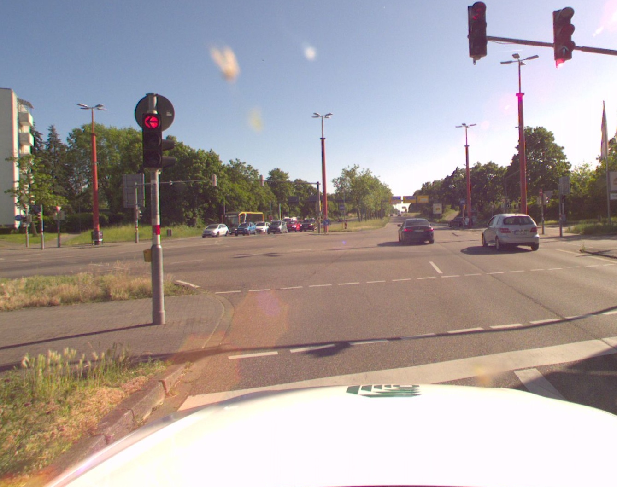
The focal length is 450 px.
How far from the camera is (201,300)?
369 inches

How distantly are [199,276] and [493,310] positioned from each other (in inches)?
339

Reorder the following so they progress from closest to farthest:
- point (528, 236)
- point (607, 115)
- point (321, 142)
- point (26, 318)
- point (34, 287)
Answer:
point (26, 318) → point (34, 287) → point (528, 236) → point (607, 115) → point (321, 142)

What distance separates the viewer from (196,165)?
65.7 metres

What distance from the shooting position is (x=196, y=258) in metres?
20.2

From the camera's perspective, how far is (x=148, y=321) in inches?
294

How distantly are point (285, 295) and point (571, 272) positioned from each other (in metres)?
7.66

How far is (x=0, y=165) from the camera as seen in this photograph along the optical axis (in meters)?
62.7

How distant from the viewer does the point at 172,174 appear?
65.4 m

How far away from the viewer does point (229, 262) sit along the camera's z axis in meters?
17.0

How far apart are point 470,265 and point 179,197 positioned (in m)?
58.2

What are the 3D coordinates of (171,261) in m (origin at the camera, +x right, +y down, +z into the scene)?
(-5.21, 0.66, 18.84)

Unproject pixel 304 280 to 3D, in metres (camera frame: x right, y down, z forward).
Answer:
(0.00, 0.91, 11.69)

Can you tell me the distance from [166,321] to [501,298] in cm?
575

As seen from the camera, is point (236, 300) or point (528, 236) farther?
point (528, 236)

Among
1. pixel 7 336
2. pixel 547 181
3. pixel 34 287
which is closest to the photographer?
pixel 7 336

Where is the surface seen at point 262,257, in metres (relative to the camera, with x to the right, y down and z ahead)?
(-1.74, 0.54, 18.98)

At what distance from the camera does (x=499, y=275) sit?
11195 millimetres

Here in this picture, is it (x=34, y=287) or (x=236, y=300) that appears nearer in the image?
(x=236, y=300)

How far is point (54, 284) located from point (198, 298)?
11.9 ft

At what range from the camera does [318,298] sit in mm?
9027

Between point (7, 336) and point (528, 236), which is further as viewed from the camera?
point (528, 236)

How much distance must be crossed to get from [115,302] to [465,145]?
163 feet
